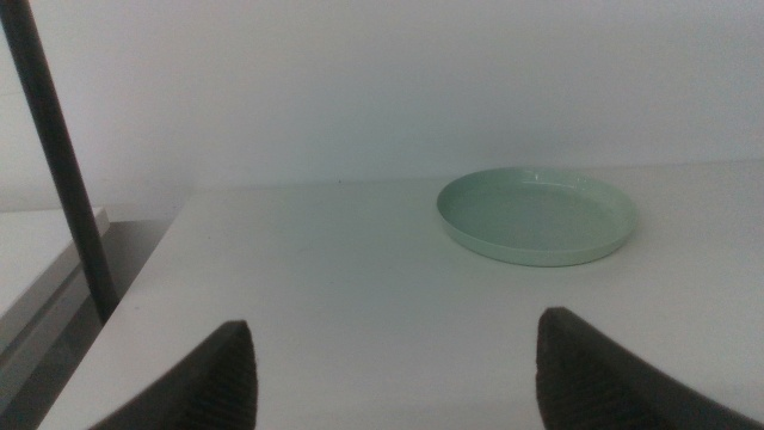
Query: lateral offset of the black pole from the gripper fingers? Answer in meters.
Result: Estimate: 0.237 metres left.
Query: Which way, up or down in the wrist camera picture, should the jaws move so they point straight at the black pole?
Result: Needs to go up.
Query: How much farther forward along the approach axis is the black pole than the fingertips? Answer in meters.
Result: The black pole: 0.268 metres.
